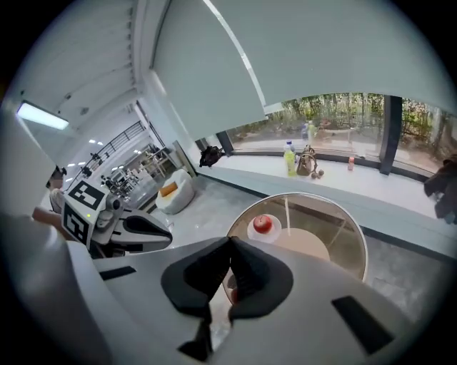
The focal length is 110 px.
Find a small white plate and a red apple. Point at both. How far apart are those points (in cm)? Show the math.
Small white plate: pixel (268, 237), depth ≈ 44.1 cm
Red apple: pixel (262, 222), depth ≈ 44.4 cm
Gap in the image plane ≈ 8.1 cm
Depth gap = 44.4 - 44.1 = 0.3 cm
Total distance = √(gap in the image plane² + depth gap²) = √(8.1² + 0.3²) = 8.1 cm
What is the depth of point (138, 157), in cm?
517.5
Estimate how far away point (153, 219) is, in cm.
20.5
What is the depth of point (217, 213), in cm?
145.1
